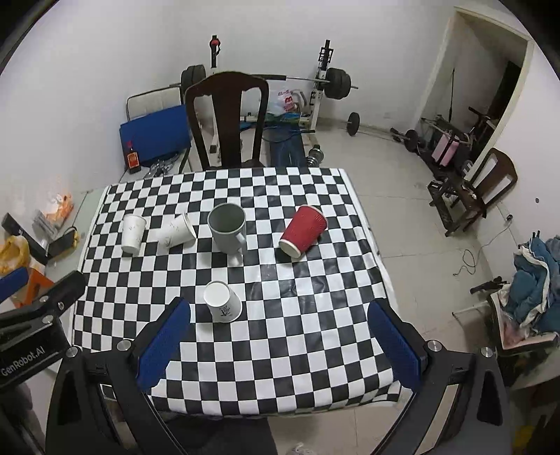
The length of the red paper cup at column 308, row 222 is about 13.1 cm.
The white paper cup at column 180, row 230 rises 7.0 cm from the work surface.
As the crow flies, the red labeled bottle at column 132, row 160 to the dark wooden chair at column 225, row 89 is 72.1 cm.
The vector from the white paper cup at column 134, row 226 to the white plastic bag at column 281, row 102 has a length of 180.4 cm.
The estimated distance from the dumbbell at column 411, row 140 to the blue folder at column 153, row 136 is 282.8 cm.
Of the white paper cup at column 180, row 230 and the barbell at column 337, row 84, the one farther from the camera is the barbell.
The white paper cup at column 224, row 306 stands 9.0 cm high.
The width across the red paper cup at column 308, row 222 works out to 7.5 cm.
